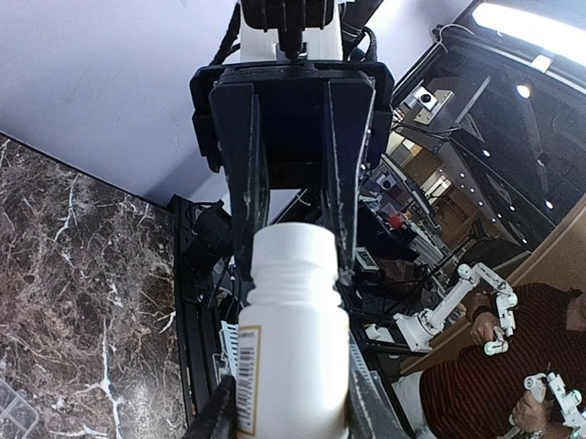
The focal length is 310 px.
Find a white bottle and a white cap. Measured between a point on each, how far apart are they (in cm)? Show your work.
White bottle: at (291, 388), depth: about 7.1 cm
White cap: at (287, 242), depth: about 8.9 cm
Gap in the image plane: about 3.5 cm
Depth gap = 8.9 - 7.1 = 1.8 cm
Straight-line distance = sqrt(gap in the image plane^2 + depth gap^2) = sqrt(3.5^2 + 1.8^2) = 3.9 cm
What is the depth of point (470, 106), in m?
0.566
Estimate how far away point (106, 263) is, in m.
0.450
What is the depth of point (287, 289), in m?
0.084
